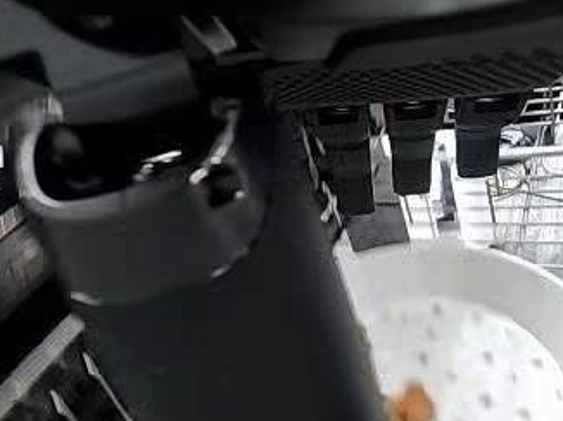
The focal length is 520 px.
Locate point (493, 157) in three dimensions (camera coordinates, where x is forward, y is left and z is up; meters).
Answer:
(0.153, -0.065, 0.016)

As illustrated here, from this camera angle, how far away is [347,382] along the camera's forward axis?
0.073 metres

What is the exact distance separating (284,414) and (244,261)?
0.025 metres

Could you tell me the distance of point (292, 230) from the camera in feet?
0.209

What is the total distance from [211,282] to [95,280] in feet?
0.040

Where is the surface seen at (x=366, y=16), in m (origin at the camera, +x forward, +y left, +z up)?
(0.050, -0.008, 0.019)

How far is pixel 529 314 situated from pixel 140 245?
21.1 centimetres

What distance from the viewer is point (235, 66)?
6.1cm

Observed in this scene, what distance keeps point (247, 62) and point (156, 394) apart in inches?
1.67

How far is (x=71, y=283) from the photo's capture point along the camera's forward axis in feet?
0.199

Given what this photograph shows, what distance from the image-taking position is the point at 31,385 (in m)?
0.230

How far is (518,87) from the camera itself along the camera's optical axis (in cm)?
7.6

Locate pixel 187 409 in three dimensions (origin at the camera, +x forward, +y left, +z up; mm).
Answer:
(68, 12, -26)

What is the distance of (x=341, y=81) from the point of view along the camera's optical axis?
0.075 metres

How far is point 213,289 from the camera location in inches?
2.34

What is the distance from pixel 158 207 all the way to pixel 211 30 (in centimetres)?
1.9

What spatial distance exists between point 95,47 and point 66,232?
1.9cm

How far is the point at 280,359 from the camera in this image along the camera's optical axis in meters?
0.066
